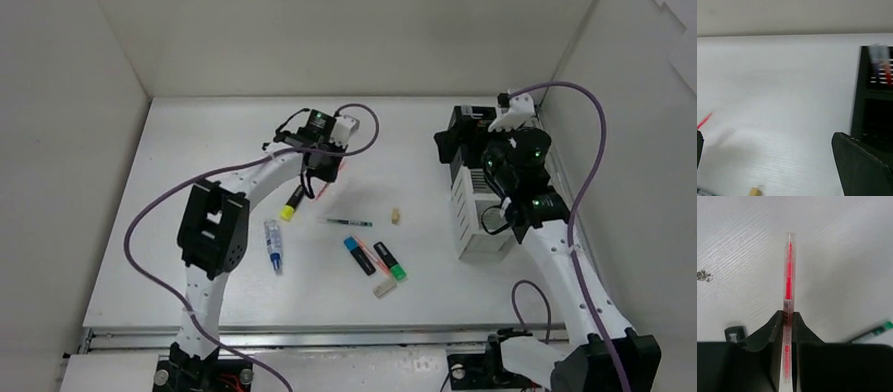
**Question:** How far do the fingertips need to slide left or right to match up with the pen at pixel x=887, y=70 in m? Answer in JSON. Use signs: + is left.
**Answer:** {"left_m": -0.193}

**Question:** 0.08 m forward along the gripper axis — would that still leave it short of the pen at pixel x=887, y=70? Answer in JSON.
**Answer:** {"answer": true}

